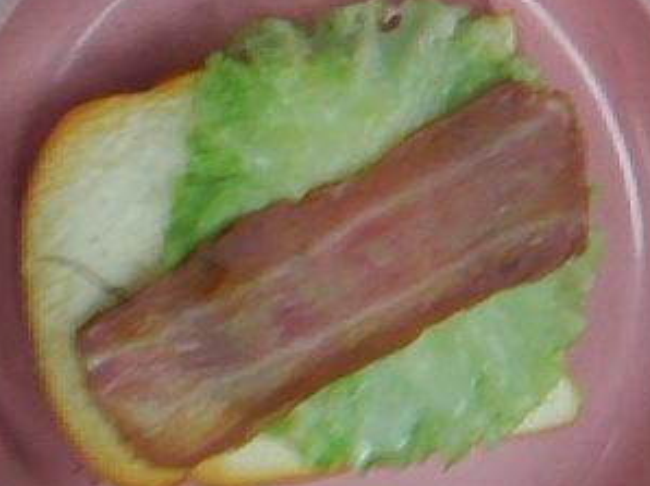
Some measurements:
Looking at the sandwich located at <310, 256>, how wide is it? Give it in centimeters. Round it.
approximately 14 centimeters
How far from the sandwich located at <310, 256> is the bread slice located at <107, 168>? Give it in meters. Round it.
approximately 0.05 meters
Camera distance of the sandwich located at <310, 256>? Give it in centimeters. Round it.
approximately 25 centimeters
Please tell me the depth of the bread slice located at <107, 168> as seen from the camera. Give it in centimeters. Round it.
approximately 25 centimeters
